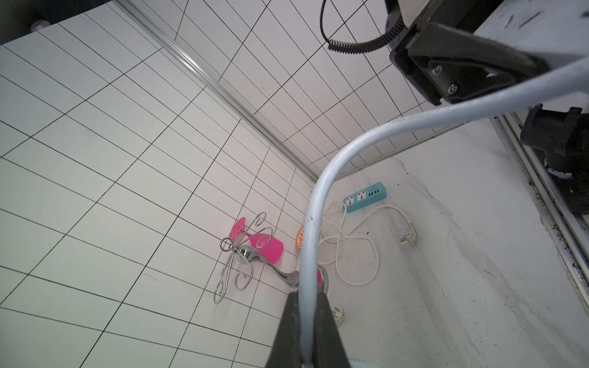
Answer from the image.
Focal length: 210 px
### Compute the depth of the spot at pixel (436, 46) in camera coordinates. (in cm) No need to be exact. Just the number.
14

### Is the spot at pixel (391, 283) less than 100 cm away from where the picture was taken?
yes

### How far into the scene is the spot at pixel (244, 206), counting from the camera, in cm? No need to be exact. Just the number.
72

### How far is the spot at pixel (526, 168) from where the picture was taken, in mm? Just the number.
448

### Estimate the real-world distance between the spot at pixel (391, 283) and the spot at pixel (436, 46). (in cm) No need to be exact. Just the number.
51

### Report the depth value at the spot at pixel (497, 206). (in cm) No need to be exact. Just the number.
45

